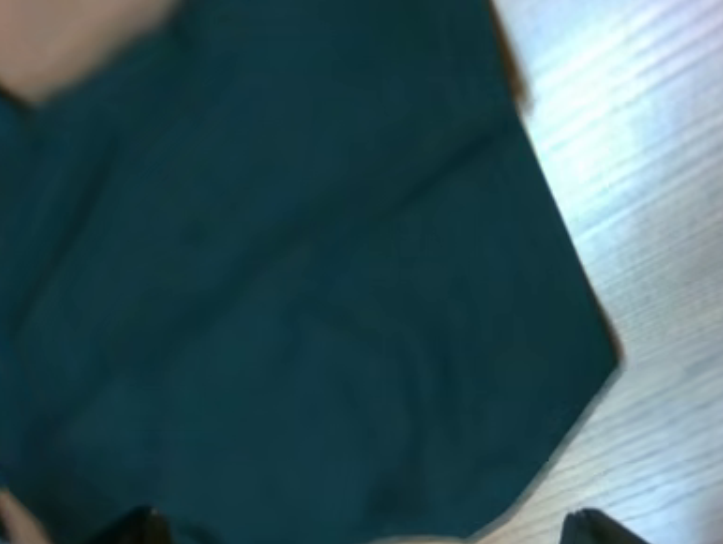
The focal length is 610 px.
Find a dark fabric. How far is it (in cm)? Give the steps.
Pixel: (287, 347)
Opposite edges: (166, 25), (353, 542)
Size in pixels = sqrt((353 - 166)**2 + (542 - 25)**2) = 550 px
Actual size ~ 38.6 cm
Depth = focal length * actual size / size in pixels = 610 * 38.6 / 550 = 42.8 cm
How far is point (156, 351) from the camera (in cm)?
49.5
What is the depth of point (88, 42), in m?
0.442
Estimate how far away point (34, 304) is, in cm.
55.2
